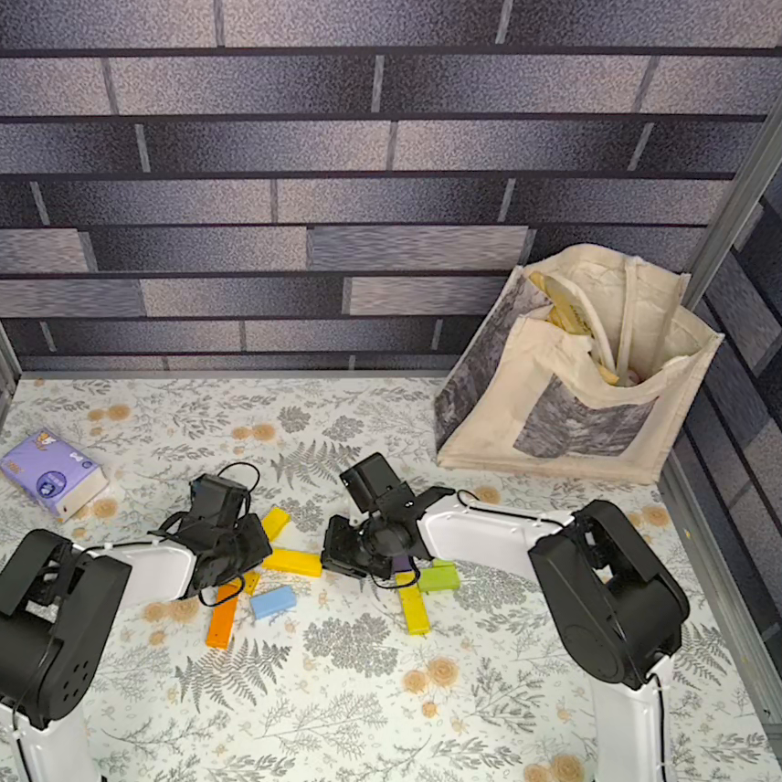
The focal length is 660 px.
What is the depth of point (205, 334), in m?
1.213
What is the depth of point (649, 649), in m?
0.543
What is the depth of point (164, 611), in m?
0.942
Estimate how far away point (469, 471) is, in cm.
109.6
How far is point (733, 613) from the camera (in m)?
0.978
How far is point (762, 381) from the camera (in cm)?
95.9
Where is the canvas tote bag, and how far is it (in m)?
(573, 361), 0.889 m
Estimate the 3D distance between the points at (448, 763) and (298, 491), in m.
0.447
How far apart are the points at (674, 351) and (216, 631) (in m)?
0.759
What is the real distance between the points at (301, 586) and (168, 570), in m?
0.332
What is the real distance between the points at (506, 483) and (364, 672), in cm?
40.5
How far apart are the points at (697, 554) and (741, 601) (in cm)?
9.2
